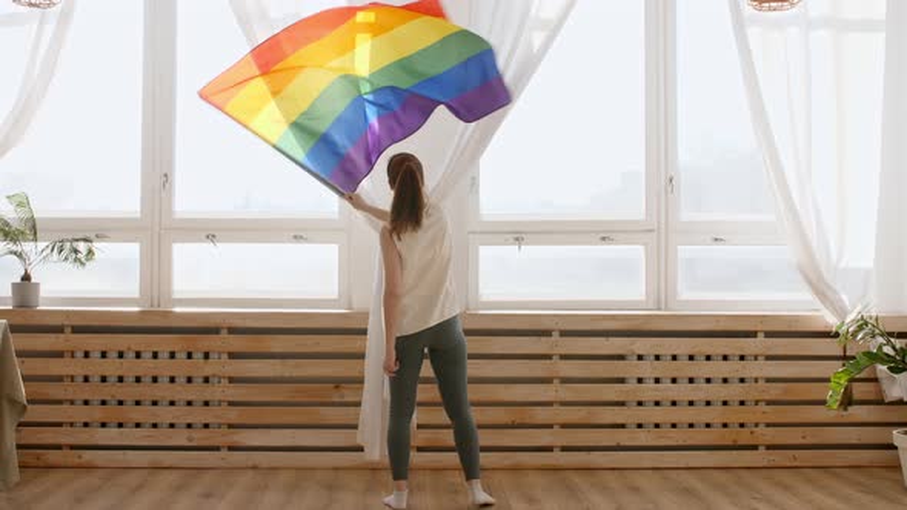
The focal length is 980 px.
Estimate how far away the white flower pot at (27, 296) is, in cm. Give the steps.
Edge pixels: (11, 294), (40, 294)
Real size ≈ 14.1 cm
Size in pixels = 40 − 11 = 29 px
Distance = focal length × real size / size in pixels = 980 × 14.1 / 29 = 476.5 cm
